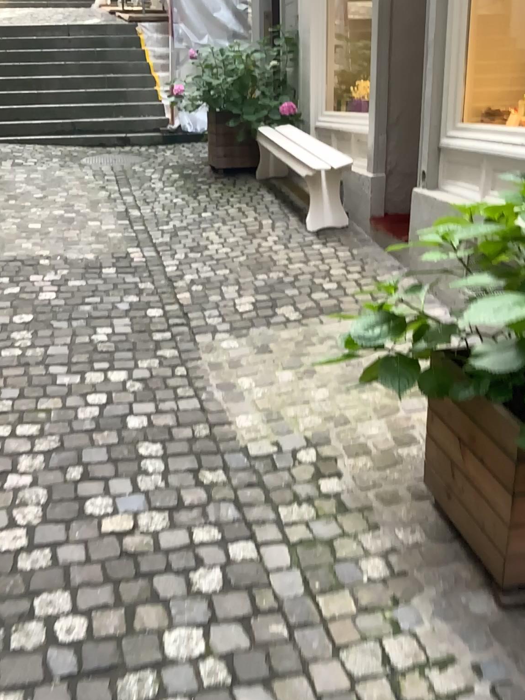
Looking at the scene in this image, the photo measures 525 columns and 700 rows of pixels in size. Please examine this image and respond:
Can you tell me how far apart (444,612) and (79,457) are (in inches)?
53.2

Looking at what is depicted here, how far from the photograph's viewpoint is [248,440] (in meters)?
2.76

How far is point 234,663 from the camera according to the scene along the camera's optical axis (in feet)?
5.89

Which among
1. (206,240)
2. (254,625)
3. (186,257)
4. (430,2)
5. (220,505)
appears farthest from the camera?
(206,240)

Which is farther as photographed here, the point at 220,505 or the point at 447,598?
the point at 220,505

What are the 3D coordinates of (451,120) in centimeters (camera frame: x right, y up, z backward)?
(97, 118, -386)

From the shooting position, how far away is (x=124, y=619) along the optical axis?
6.28ft

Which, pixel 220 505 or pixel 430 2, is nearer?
pixel 220 505

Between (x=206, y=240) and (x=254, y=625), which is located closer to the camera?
(x=254, y=625)

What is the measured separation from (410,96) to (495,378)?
2.64 meters

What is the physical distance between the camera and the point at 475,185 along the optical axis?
11.9 ft

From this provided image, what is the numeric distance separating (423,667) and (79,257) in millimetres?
3420

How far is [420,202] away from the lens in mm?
4031

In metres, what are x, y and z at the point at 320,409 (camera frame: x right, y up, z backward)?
(0.23, -0.24, -2.97)

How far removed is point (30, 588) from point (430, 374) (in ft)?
4.12

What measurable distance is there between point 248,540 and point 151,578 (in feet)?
1.08

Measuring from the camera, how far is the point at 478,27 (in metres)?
3.76

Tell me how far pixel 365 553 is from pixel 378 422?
778mm

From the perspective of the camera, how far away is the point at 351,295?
13.3ft

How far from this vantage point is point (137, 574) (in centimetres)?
208

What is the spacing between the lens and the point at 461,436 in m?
2.05

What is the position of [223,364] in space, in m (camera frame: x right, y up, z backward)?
(-0.18, -0.07, -3.34)

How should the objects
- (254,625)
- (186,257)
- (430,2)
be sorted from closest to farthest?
1. (254,625)
2. (430,2)
3. (186,257)
